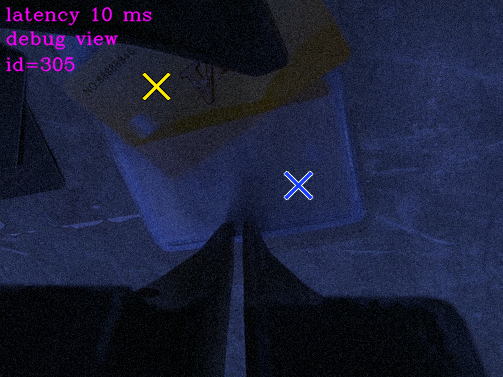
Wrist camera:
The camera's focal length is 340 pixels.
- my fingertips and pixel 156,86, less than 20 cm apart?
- yes
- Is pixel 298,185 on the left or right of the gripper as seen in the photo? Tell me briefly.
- From what I can see, right.
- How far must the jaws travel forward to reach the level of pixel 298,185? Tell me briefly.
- 1.3 cm ahead.
